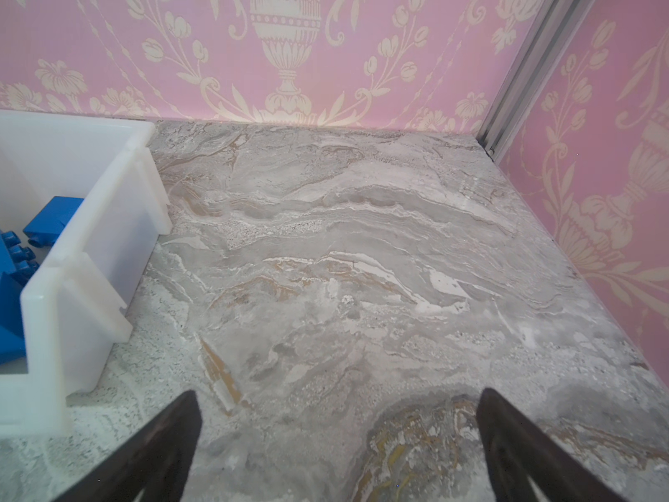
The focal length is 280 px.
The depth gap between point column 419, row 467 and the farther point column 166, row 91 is 20.5 centimetres.
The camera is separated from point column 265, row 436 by 16.5 centimetres.
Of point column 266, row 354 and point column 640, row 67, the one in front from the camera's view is point column 266, row 354.
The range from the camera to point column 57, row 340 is 12.7 centimetres.
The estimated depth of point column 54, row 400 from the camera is 13.0 centimetres.
